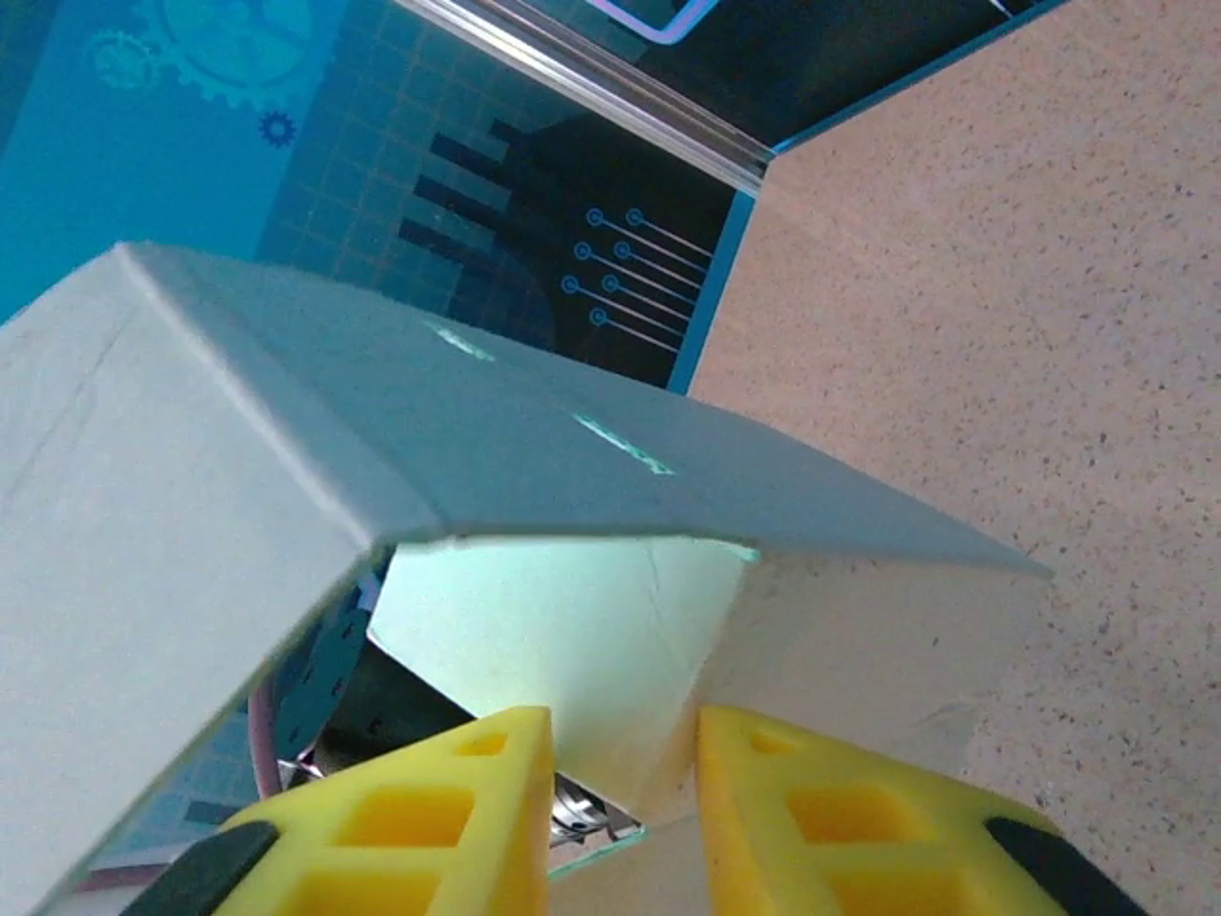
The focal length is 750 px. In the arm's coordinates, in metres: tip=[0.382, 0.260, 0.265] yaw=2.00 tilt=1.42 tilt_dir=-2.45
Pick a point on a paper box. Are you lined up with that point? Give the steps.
Paper box: pixel (287, 478)
Going straight down, the gripper lands at: (624, 743)
Error right in the image: about 0.029 m, after correcting for the viewing angle (in raw pixels, the point is left of the landing spot)
Error up in the image: about -0.001 m
Image right, in the arm's axes = (cos(yaw), sin(yaw)) = (cos(2.00), sin(2.00)) = (-0.416, 0.909)
Image up, in the arm's axes = (-sin(yaw), cos(yaw)) = (-0.909, -0.416)
Move = error right * image right + error up * image up = 0.029 * (-0.416, 0.909) + (-0.001) * (-0.909, -0.416) = (-0.011, 0.027) m
Target = tip + move = (0.382, 0.260) + (-0.011, 0.027) = (0.371, 0.287) m
Distance to move = sqrt((-0.011)^2 + 0.027^2) = 0.029 m
Lined up (within 0.02 m)? 0.029 >= 0.02, so no
